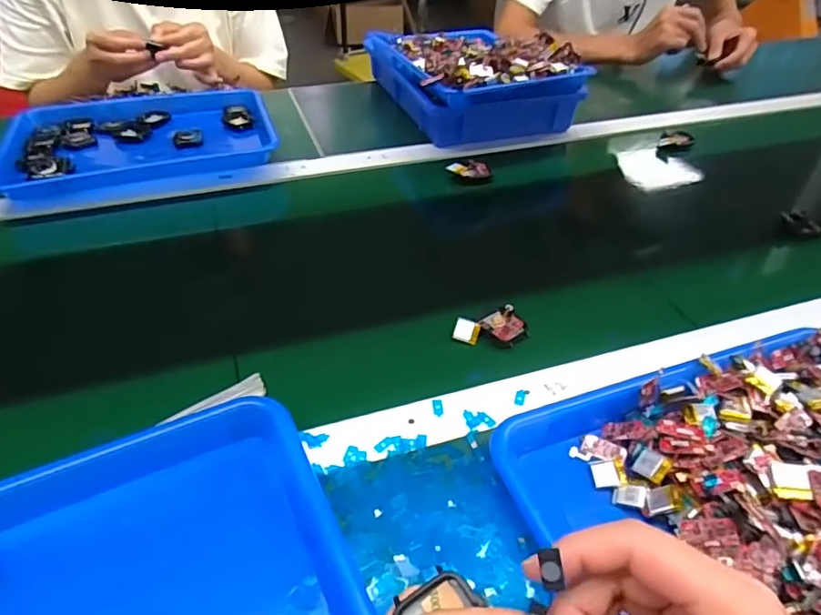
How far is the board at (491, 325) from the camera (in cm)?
49.5
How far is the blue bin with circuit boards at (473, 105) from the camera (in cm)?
86.1
